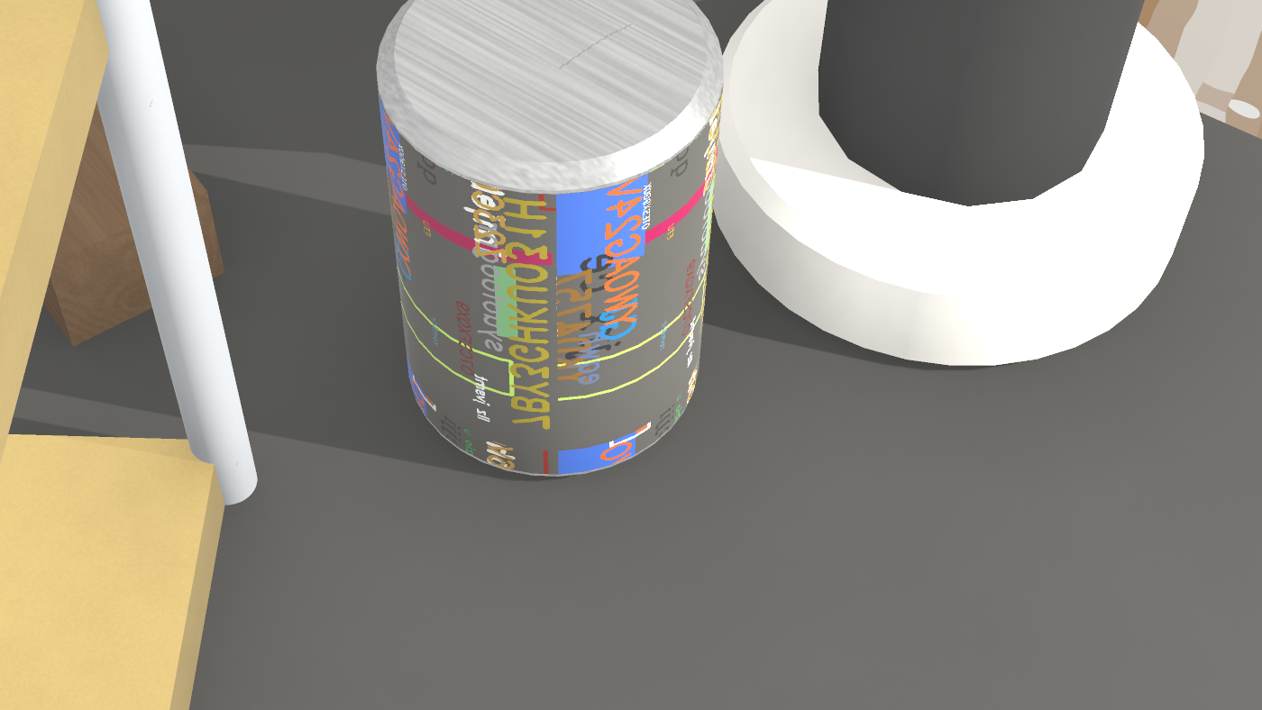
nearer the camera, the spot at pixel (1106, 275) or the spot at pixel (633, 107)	The spot at pixel (633, 107).
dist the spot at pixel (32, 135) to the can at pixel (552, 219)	0.12 m.
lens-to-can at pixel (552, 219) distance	0.40 m.
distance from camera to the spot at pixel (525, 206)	0.39 m.
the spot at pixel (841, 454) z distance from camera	0.48 m.
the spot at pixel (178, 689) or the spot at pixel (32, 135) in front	The spot at pixel (32, 135).
